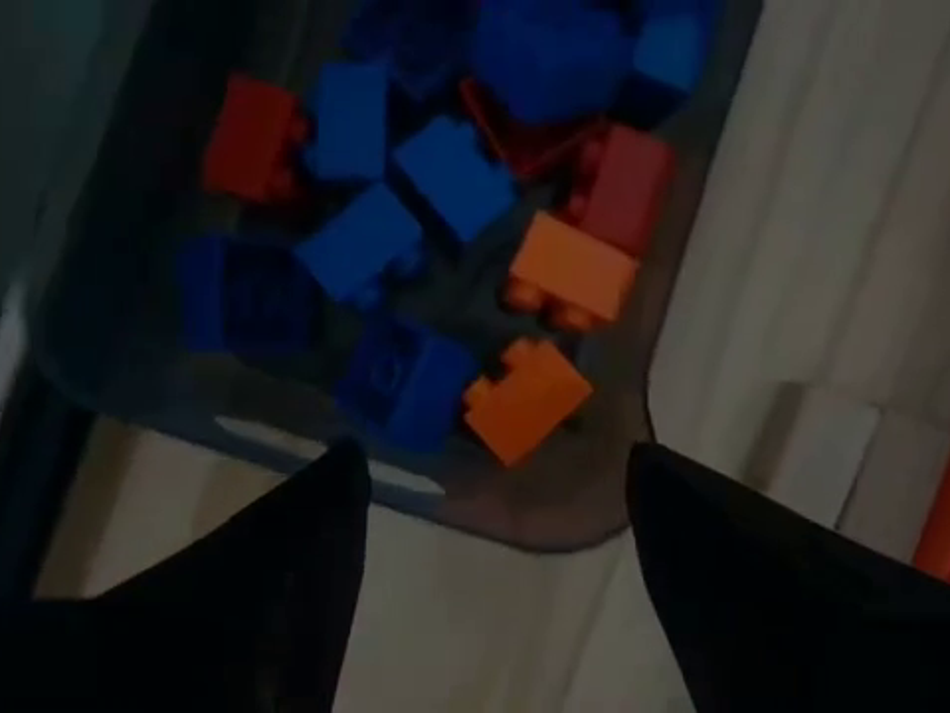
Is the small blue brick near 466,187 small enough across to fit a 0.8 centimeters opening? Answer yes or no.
No

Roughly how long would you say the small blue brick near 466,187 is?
Roughly 3.1 centimeters

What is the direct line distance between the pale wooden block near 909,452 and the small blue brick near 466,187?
Roughly 16.8 centimeters

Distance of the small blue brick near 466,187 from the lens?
Roughly 17.2 centimeters

